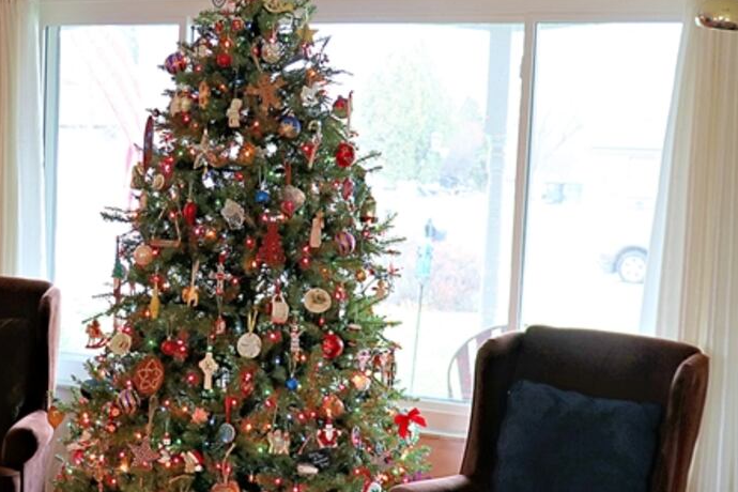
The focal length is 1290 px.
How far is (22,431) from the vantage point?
4.35m

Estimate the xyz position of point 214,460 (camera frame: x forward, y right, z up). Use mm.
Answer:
(3930, -476, -663)

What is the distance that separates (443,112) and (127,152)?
1.37 metres

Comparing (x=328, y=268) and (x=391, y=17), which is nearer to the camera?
(x=328, y=268)

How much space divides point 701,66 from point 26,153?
2713 millimetres

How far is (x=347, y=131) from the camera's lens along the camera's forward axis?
415cm

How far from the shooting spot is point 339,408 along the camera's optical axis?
3970 millimetres

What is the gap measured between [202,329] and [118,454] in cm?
49

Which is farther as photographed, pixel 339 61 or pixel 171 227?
pixel 339 61

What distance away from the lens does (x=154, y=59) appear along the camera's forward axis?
17.8 ft

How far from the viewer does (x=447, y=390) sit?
16.3 ft

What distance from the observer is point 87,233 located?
553 centimetres

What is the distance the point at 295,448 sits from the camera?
399 centimetres

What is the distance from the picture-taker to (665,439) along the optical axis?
4.04 metres

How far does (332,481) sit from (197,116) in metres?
1.21

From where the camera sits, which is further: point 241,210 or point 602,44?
point 602,44

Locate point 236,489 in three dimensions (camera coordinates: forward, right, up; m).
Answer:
(3.88, -0.40, -0.74)

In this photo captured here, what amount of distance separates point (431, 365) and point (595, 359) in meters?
0.82

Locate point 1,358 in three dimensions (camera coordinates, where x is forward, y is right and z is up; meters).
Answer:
(4.75, -1.39, -0.43)

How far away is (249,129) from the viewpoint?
13.1ft

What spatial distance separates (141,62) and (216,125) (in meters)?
1.53
